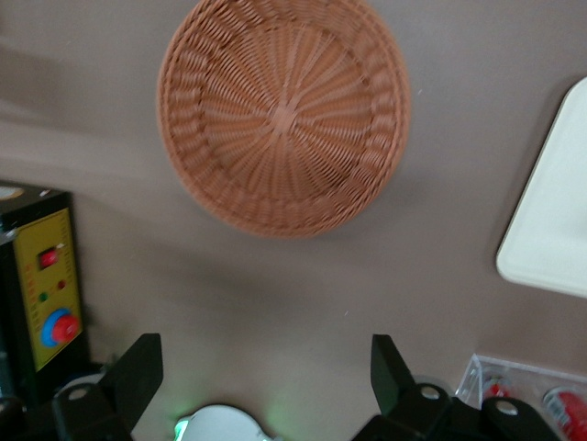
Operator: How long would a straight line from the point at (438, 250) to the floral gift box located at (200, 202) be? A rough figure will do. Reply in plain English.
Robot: This photo doesn't show any floral gift box.
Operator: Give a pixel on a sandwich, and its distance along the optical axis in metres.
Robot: I can't find the sandwich in this picture.
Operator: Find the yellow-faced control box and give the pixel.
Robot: (41, 285)
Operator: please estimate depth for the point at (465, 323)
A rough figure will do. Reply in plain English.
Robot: Seen from the camera, the point at (465, 323) lies at a depth of 0.53 m.
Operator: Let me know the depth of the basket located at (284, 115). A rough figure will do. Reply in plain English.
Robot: From the lens, the basket located at (284, 115) is about 0.45 m away.
